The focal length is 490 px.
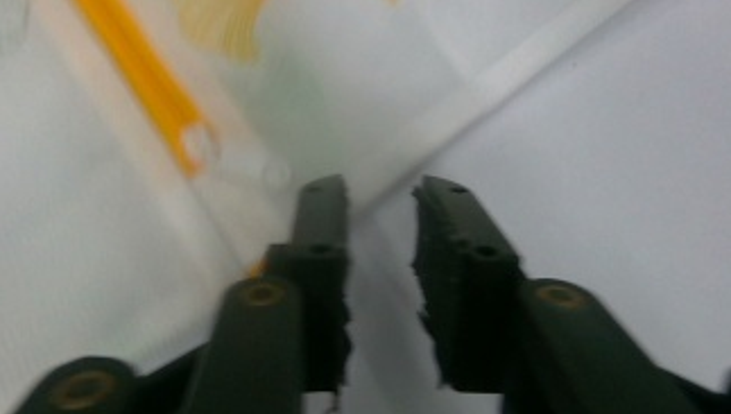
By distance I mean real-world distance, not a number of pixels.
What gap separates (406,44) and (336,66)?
21 millimetres

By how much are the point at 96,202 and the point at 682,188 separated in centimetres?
15.9

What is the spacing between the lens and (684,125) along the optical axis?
156 millimetres

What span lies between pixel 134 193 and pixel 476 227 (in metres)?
0.071

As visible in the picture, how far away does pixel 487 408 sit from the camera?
0.109 m

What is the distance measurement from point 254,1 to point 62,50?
1.88 inches

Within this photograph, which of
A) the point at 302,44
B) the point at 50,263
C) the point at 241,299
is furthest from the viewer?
the point at 302,44

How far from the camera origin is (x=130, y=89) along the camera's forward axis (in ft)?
0.358

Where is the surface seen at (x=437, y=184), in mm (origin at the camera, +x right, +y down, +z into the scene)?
(14, -5, 100)

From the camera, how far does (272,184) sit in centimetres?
11.2

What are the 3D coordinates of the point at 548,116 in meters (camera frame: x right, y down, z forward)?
(0.054, -0.027, 0.149)

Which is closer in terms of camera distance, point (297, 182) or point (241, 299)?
point (241, 299)

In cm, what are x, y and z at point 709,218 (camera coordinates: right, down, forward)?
(10.1, 0.3, 15.2)

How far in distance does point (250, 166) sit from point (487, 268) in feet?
0.197

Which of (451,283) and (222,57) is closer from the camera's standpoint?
(451,283)

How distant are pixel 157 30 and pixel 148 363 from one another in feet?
0.252

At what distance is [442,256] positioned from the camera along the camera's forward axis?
3.36 inches

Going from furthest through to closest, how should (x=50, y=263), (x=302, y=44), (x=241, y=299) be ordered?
(x=302, y=44) → (x=50, y=263) → (x=241, y=299)

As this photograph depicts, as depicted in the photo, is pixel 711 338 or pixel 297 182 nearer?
pixel 297 182

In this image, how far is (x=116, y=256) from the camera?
0.098 m

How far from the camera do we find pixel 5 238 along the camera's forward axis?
0.094 meters

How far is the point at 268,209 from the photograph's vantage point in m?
0.110

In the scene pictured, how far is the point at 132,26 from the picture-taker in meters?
0.114
